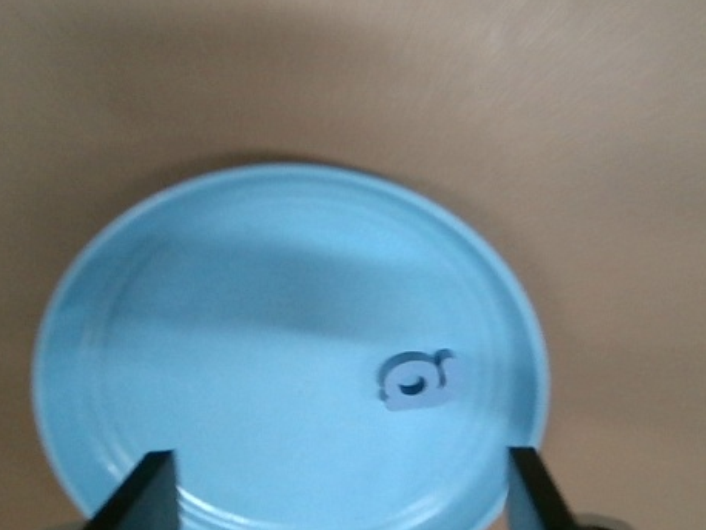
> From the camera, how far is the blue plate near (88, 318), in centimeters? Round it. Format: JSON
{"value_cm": 23}
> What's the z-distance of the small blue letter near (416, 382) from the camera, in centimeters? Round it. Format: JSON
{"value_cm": 26}
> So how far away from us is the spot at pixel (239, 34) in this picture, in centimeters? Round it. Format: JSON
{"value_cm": 21}
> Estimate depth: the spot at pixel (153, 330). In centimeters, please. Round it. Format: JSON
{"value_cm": 24}
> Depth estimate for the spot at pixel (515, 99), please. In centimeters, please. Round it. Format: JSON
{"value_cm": 22}
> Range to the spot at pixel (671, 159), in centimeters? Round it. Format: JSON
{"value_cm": 23}
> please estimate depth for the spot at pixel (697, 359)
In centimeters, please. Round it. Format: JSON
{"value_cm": 26}
